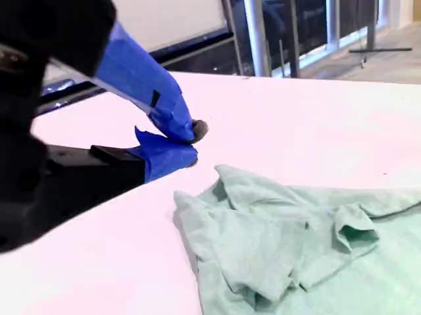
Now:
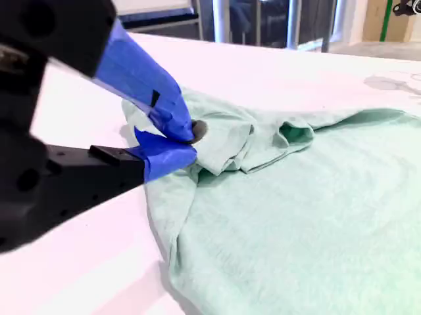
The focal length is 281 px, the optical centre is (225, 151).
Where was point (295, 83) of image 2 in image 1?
[344, 133]
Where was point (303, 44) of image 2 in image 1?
[346, 37]
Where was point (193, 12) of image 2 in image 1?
[228, 31]
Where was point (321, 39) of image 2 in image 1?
[365, 28]
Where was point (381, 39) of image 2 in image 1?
out of view
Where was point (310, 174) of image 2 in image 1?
[381, 296]
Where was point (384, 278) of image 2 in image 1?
out of view
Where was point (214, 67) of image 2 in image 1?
[255, 113]
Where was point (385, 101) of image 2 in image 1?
out of view
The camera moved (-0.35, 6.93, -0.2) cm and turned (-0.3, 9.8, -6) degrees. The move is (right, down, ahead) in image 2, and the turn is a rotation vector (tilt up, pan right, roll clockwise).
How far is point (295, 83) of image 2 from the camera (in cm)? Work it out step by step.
In image 1: (344, 133)
Lens distortion: too large to triangulate
Depth by eye ~ 30.7 cm
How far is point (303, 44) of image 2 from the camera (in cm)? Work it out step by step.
In image 1: (346, 37)
Lens distortion: too large to triangulate
Depth by eye ~ 279.0 cm
